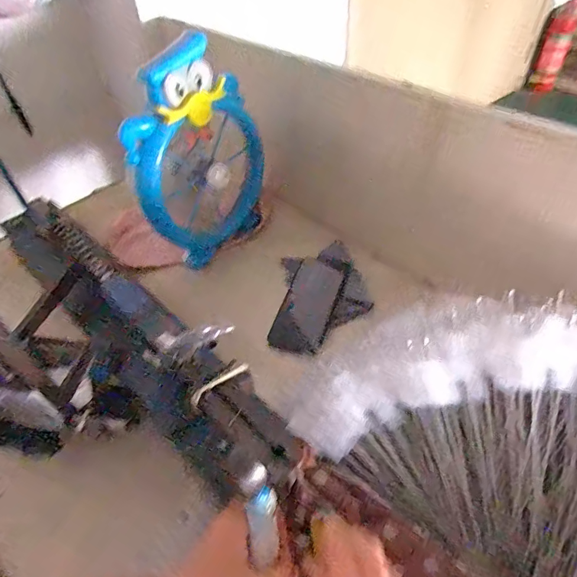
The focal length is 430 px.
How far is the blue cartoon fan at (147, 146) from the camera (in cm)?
65.1
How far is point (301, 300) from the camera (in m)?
0.63
